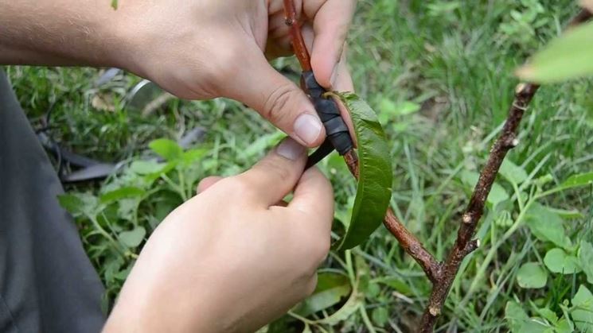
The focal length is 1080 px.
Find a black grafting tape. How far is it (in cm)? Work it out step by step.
Location: (328, 114)
Opposite edges: (305, 71), (348, 151)
Span in the image = sqrt((348 - 305)^2 + (151 - 71)^2) = 91 px
True span ≈ 5.1 cm
Depth = focal length * true span / span in the image = 1080 * 5.1 / 91 = 60.5 cm
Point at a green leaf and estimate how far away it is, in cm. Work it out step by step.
Location: (368, 172)
Opposite edges: (364, 101), (367, 238)
Span in the image = sqrt((367 - 364)^2 + (238 - 101)^2) = 137 px
True span ≈ 7.1 cm
Depth = focal length * true span / span in the image = 1080 * 7.1 / 137 = 56.0 cm
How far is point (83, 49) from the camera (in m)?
0.669
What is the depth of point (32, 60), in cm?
70.0
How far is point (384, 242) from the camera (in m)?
0.785
